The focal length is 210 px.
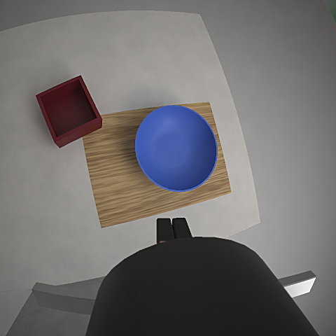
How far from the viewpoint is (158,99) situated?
41.4 cm

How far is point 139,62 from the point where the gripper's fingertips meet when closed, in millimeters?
382

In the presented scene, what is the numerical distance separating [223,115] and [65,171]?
0.349 metres

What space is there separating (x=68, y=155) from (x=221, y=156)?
30.6cm

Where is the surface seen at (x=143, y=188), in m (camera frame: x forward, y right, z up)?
(0.387, -0.044, -0.038)

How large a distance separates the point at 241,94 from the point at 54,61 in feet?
4.473

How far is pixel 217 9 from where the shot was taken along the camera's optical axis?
1496 mm

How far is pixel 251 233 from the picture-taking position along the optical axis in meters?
1.342

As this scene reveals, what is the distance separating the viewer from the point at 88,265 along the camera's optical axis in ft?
1.117

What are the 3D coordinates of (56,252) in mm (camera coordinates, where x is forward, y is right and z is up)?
(325, -197, -152)

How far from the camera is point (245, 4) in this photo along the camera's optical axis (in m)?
1.644

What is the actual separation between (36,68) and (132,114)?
0.227m

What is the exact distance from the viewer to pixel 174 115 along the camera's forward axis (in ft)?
1.307

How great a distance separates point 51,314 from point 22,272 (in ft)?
1.850

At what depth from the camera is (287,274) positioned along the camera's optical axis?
1.441 m

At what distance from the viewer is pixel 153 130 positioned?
15.49 inches

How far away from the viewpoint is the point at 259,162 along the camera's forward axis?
4.643 ft

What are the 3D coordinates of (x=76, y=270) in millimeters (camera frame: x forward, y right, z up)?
(332, -163, -186)

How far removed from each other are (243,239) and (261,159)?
565 millimetres
